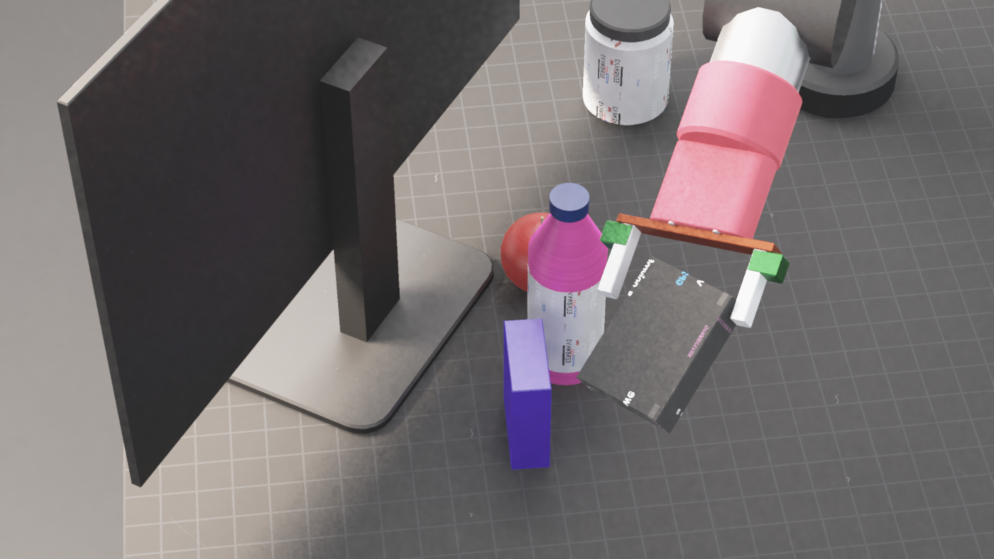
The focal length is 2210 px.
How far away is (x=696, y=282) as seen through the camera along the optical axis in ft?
4.85

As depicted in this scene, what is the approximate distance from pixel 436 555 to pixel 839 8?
50.4 centimetres

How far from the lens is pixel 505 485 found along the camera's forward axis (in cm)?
170.0

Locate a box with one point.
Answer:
(527, 394)

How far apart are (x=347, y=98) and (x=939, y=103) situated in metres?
0.65

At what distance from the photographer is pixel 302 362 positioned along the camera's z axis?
1775 mm

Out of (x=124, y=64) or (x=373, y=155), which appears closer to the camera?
(x=124, y=64)

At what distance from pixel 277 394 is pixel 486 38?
36.0 cm

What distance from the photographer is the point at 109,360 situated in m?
1.48

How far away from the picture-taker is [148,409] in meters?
1.54

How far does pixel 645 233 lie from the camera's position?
1531mm

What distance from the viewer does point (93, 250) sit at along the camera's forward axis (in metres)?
1.40

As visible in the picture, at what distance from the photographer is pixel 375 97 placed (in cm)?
164.1

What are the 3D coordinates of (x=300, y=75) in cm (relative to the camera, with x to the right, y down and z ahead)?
(-14.0, -14.6, 157.5)

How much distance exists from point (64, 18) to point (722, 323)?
208.7cm

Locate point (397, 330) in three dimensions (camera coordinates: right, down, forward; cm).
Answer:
(-8.1, 4.2, 179.8)

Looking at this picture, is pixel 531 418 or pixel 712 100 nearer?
pixel 712 100

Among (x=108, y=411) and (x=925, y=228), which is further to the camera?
(x=108, y=411)
